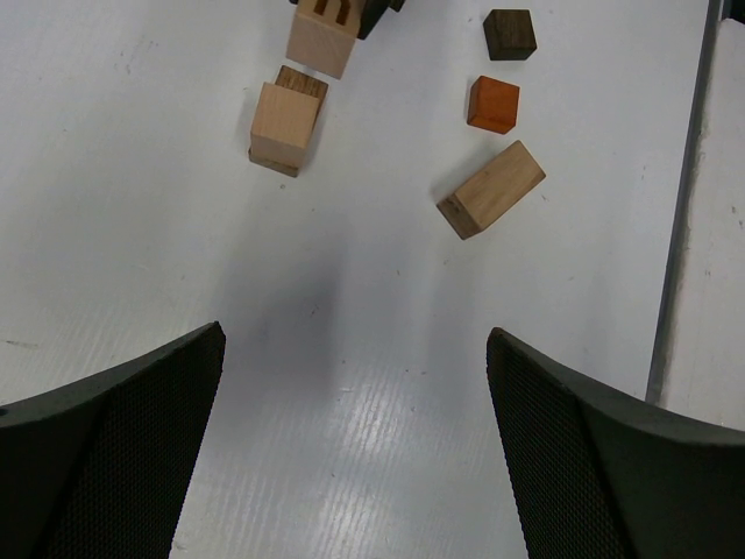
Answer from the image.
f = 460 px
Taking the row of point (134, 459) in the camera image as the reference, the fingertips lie above it.
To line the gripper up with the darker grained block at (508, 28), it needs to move 97 millimeters to the right.
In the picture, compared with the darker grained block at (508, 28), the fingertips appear lower.
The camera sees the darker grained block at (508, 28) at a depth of 310 millimeters.
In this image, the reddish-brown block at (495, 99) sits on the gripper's right.
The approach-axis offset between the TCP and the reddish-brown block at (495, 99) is 205 millimeters.
